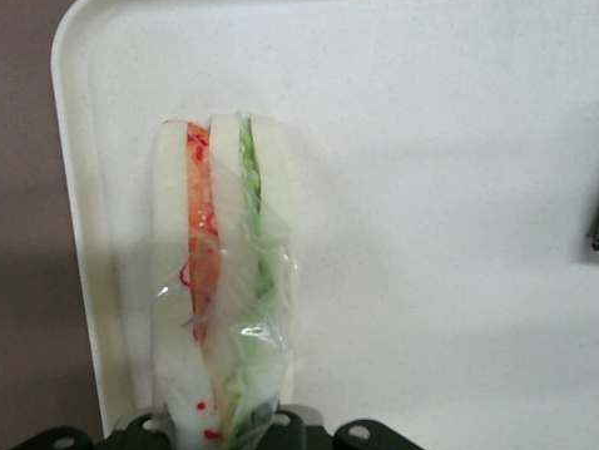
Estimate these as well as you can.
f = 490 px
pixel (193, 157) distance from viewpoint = 7.4 in
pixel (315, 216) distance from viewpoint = 8.4 in
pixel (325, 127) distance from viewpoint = 8.2 in
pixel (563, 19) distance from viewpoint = 8.3 in
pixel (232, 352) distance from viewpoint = 5.4 in
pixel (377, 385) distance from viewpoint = 9.0 in
